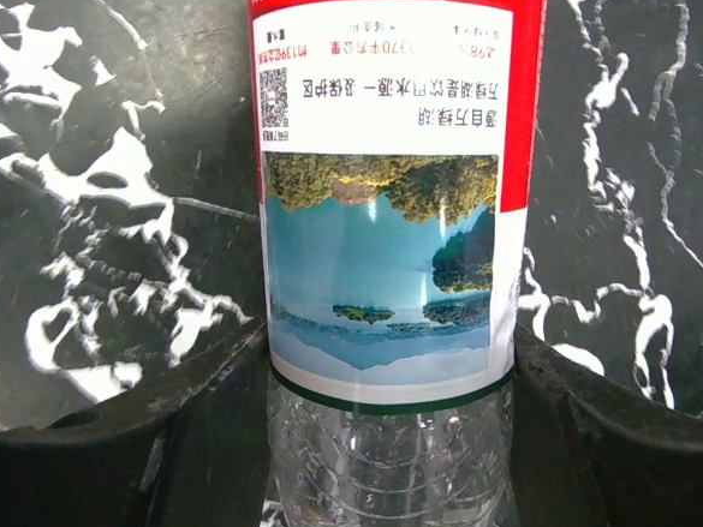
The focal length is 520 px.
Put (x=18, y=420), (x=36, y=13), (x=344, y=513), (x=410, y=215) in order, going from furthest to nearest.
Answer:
(x=18, y=420) > (x=36, y=13) > (x=344, y=513) > (x=410, y=215)

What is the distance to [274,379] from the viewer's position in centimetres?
11.8

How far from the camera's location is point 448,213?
91 mm

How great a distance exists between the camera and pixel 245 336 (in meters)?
0.124

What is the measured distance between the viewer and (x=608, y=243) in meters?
0.196

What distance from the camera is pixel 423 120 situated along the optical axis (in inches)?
3.40

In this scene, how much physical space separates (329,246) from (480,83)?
39 mm

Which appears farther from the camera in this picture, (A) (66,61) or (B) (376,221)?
(A) (66,61)

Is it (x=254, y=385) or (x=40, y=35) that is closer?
(x=254, y=385)

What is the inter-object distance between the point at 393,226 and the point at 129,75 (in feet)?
0.321

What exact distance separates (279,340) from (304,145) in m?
0.043

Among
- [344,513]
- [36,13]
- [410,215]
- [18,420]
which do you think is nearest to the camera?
[410,215]

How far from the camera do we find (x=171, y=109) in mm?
151

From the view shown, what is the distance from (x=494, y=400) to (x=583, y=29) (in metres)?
0.136

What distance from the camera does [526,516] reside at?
10.3cm

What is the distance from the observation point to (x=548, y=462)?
0.088 metres

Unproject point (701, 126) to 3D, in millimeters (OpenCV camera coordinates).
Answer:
(138, -54, 192)

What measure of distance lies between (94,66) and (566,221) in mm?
161

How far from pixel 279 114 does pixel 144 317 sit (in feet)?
0.311

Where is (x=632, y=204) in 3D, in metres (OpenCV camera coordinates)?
(0.110, -0.023, 0.194)

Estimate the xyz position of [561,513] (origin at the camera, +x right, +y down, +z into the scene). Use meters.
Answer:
(0.034, 0.040, 0.080)

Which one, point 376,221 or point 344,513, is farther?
point 344,513

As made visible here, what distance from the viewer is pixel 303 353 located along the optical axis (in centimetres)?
10.6
